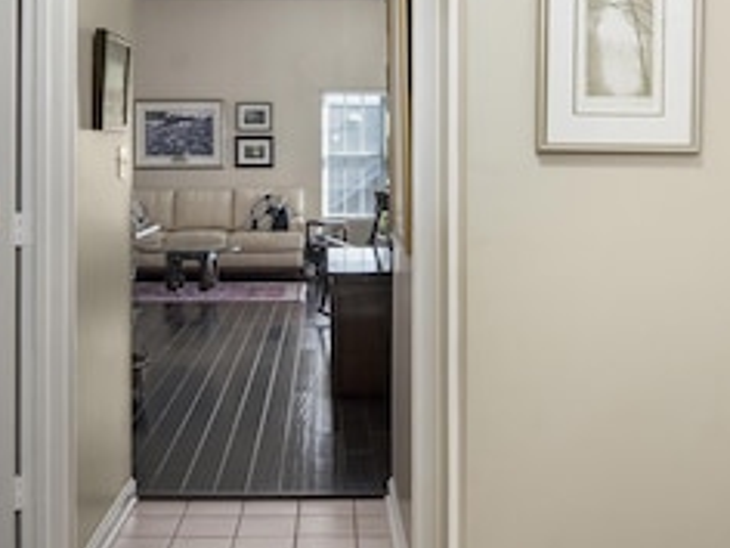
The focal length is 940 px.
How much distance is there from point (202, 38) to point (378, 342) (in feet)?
18.6

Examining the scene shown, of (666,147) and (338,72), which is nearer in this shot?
(666,147)

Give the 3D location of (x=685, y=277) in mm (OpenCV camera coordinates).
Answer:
(583, 2, 1672)

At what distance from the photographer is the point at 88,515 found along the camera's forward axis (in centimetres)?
313

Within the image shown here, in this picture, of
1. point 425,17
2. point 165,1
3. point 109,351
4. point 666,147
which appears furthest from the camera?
point 165,1

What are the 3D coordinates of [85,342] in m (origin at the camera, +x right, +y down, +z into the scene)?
(-0.86, 0.20, 2.99)

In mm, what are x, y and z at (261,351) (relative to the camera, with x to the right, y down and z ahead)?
(-685, 504, 6484)

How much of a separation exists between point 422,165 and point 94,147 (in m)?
1.12

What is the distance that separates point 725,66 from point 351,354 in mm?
3599

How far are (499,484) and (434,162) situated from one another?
1005 mm

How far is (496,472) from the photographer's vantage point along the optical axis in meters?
1.71

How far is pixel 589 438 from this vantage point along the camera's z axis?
1.70m

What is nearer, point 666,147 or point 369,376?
point 666,147

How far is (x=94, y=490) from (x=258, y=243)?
6077 mm

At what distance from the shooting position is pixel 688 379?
169 cm

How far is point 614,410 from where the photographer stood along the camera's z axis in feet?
5.56

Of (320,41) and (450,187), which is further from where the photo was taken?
(320,41)

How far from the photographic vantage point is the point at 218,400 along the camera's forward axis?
5208 millimetres

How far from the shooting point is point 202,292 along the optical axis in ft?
29.1

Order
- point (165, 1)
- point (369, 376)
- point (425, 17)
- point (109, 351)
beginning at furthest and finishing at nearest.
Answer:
1. point (165, 1)
2. point (369, 376)
3. point (109, 351)
4. point (425, 17)

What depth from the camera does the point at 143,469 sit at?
4.12 m

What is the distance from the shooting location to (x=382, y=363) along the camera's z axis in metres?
5.07

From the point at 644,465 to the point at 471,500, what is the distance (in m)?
0.32
